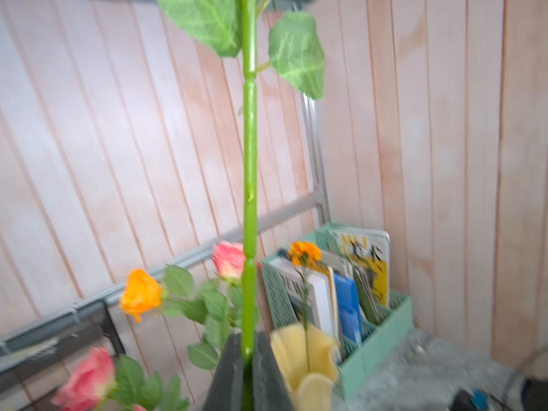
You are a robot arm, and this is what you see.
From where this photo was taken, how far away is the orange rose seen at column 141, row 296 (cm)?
roughly 34.0 cm
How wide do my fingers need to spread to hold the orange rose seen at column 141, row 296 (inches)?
roughly 2.1 in
